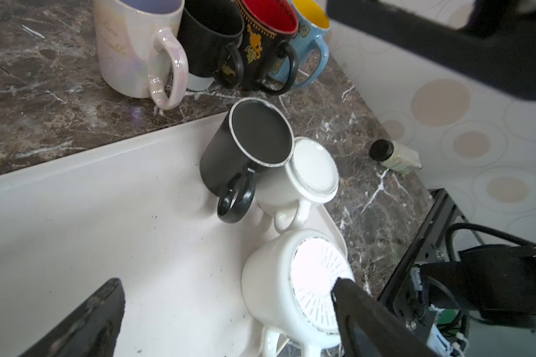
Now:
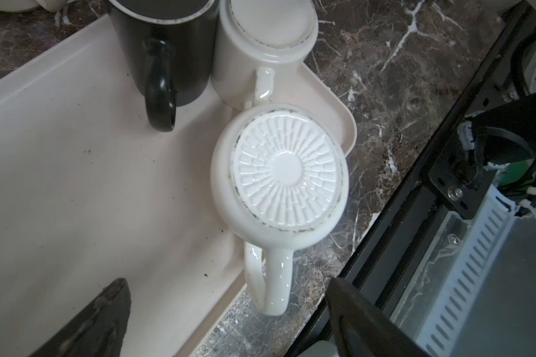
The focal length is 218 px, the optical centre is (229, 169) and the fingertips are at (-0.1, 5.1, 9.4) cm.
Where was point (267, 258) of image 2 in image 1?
[295, 351]
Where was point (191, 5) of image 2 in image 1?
[277, 157]
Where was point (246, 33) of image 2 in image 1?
[300, 178]
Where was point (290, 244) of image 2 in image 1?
[321, 342]
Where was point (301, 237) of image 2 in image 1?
[329, 338]
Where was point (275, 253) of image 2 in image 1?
[309, 348]
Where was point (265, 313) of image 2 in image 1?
out of view
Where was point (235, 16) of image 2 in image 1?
[295, 165]
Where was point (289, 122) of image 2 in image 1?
[324, 248]
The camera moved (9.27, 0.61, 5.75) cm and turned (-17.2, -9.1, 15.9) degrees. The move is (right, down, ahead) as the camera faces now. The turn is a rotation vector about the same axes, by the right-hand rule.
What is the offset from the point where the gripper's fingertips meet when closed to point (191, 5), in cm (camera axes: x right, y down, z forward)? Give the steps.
Match in image 1: (277, 157)
Lens distortion: small
Corrected for the turn = (277, 157) rotated by (17.2, 9.1, -15.9) degrees = (304, 66)
Disparity in x = 304 − 191 = 113 px
Pixels from centre = 304 − 229 = 75 px
Depth = (focal length × move right − pixels from centre × move ahead) / disparity = (218 × 9.27 − 75 × 5.75) / 113 = (2020.86 − 431.25) / 113 = 1589.61 / 113 = 14.1 cm
Right of the camera ≈ -2.5 cm
Down from the camera ≈ -9.9 cm
Offset = (right, down, depth) − fingertips = (-2.5, -9.9, 14.1) − (-0.1, 5.1, 9.4) = (-2.4, -15.0, 4.7) cm
Would the fingertips close on that exact spot? no
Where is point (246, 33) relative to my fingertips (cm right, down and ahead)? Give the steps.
Match in image 1: (300, 178)
Lens distortion: small
Corrected for the turn = (300, 178) rotated by (17.2, 9.1, -15.9) degrees = (335, 82)
Disparity in x = 335 − 246 = 89 px
Pixels from centre = 335 − 229 = 106 px
Depth = (focal length × move right − pixels from centre × move ahead) / disparity = (218 × 9.27 − 106 × 5.75) / 89 = (2020.86 − 609.5) / 89 = 1411.36 / 89 = 15.9 cm
Right of the camera ≈ 1.2 cm
Down from the camera ≈ -9.3 cm
Offset = (right, down, depth) − fingertips = (1.2, -9.3, 15.9) − (-0.1, 5.1, 9.4) = (1.3, -14.4, 6.5) cm
Would the fingertips close on that exact spot? no
